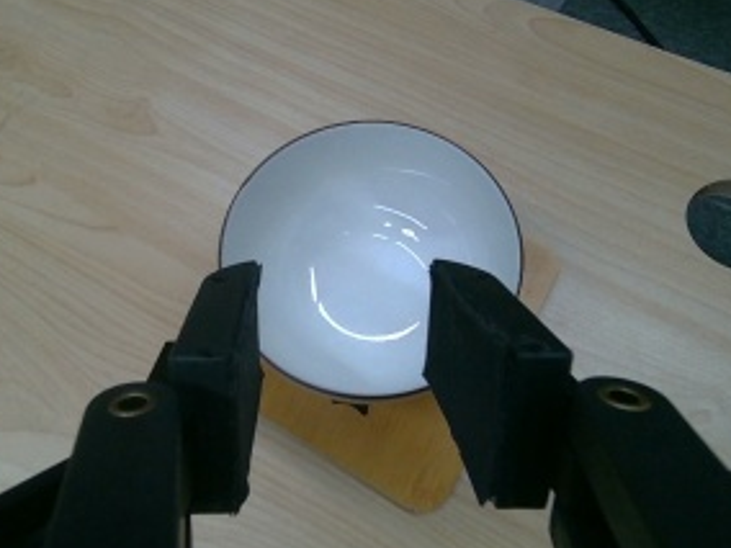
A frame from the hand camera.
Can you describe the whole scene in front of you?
I'm looking down at a shiny white bowl with a dark rim, resting on a wooden board on a light wood-grain table. The two black fingers of my gripper reach in from the bottom of the view, on either side of the bowl's near part.
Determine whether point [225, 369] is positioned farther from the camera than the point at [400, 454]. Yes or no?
no
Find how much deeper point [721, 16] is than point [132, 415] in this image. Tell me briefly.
95.4 cm.
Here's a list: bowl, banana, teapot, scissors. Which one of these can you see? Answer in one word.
Bowl
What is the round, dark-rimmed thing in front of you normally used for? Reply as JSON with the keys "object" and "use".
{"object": "bowl", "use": "holding or serving food"}
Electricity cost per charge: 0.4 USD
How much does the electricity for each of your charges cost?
0.4 USD per charge
